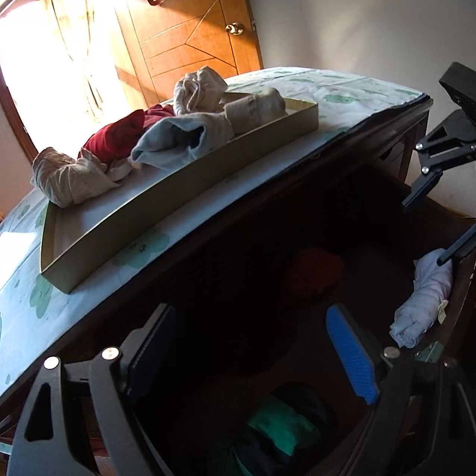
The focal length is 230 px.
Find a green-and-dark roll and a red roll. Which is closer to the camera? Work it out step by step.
Green-and-dark roll: pixel (279, 428), depth ≈ 14.1 cm
Red roll: pixel (313, 274), depth ≈ 24.9 cm
Depths: 14.1 < 24.9
Answer: green-and-dark roll
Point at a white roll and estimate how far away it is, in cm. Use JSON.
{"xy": [421, 301], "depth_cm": 17.7}
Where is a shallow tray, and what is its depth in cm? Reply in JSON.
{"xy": [182, 200], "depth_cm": 16.0}
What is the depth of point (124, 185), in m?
0.206
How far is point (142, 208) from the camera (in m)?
0.140
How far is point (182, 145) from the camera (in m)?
0.165
